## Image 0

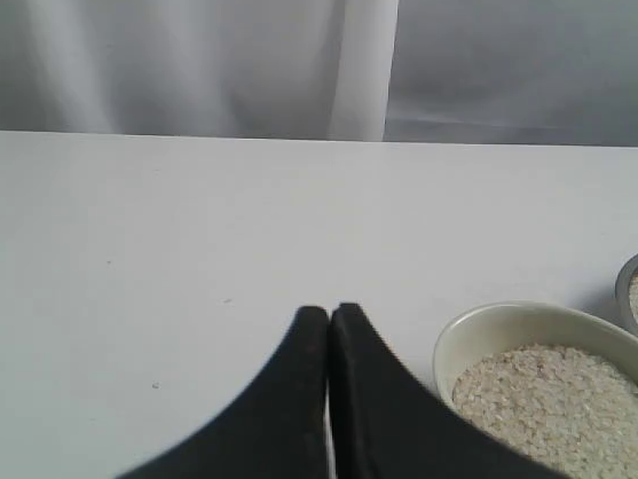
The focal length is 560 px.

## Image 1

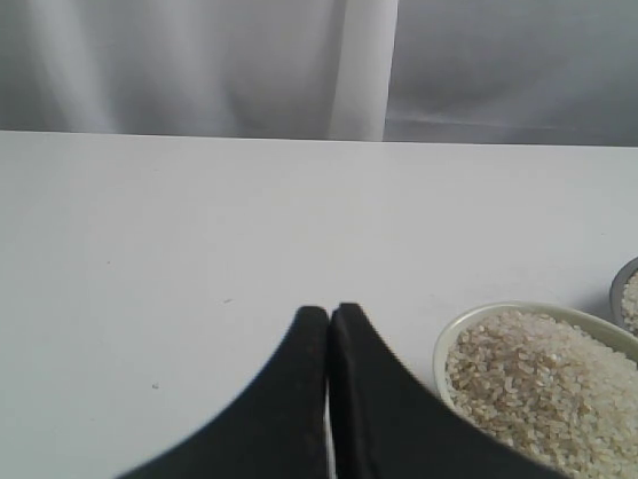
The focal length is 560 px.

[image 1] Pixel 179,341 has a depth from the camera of 38.3 cm.
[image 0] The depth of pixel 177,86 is 67.6 cm.
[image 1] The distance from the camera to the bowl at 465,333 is 33.0 cm.
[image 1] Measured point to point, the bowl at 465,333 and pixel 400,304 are 8.9 cm apart.
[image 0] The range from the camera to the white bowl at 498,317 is 34.1 cm.
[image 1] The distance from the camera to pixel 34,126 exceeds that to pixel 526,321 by 38.0 cm.
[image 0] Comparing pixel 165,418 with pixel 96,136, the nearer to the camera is pixel 165,418.
